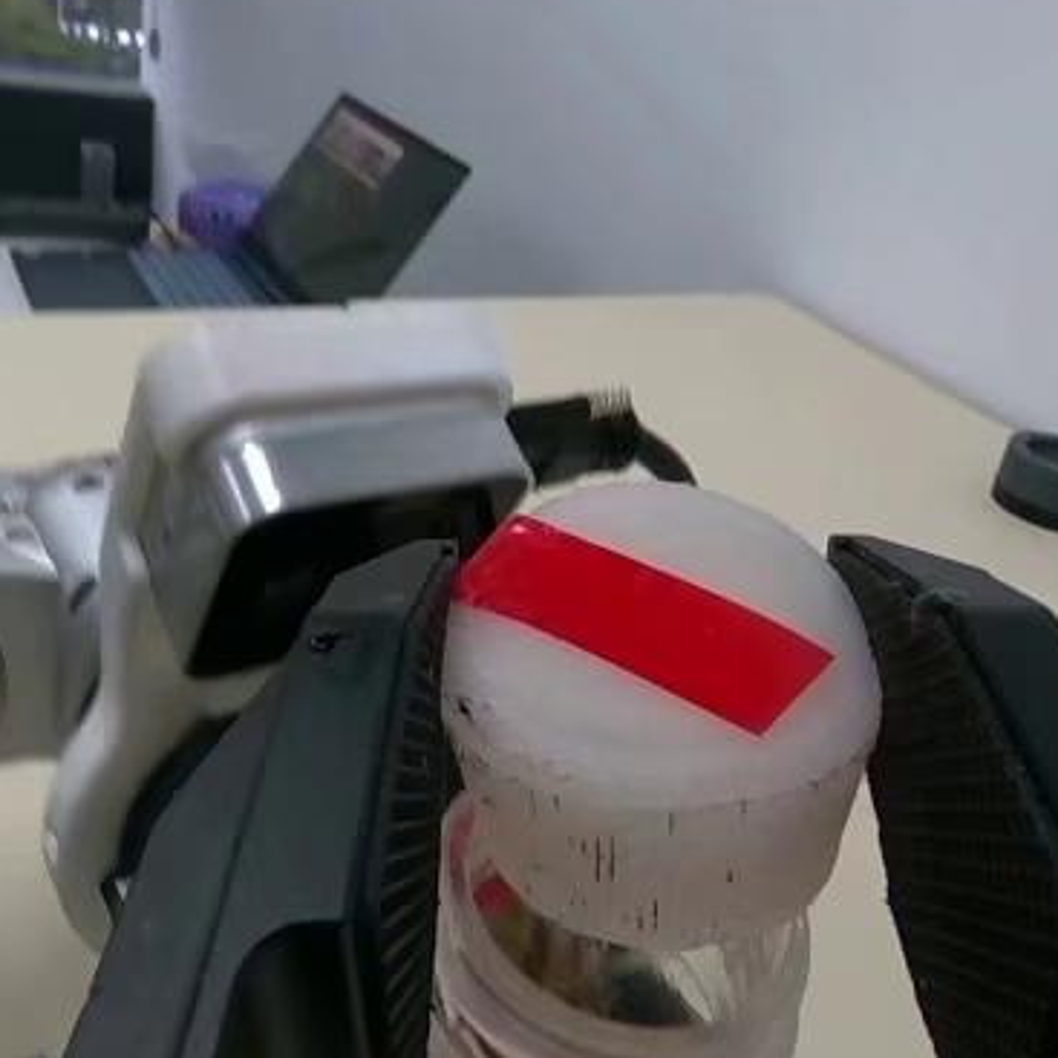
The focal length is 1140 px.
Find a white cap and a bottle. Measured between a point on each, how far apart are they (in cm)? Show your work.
White cap: pixel (667, 811), depth ≈ 7.9 cm
Bottle: pixel (661, 699), depth ≈ 8.4 cm
Gap across the image ≈ 0.7 cm
Depth gap = 8.4 − 7.9 = 0.5 cm
Straight-line distance = √(gap across the image² + depth gap²) = √(0.7² + 0.5²) = 0.9 cm
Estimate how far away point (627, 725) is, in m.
0.083
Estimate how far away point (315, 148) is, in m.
1.323
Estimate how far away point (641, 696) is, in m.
0.085
